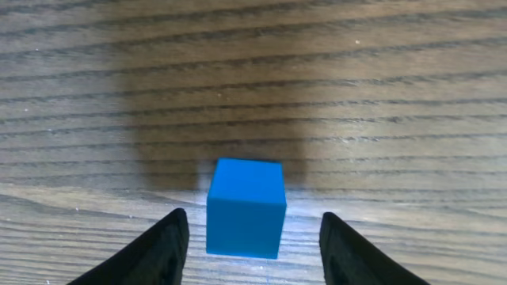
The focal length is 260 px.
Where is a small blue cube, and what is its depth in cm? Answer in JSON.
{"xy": [247, 203], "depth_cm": 8.2}
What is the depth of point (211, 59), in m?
0.090
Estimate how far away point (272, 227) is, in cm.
8.4
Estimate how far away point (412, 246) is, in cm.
12.3
